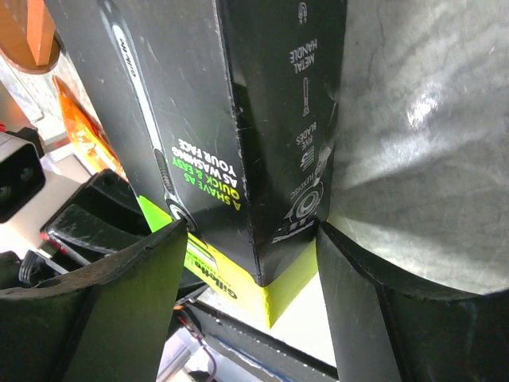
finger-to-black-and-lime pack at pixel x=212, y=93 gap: 8.1 cm.
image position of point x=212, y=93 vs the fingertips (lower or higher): Higher.
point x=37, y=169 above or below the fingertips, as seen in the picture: Above.
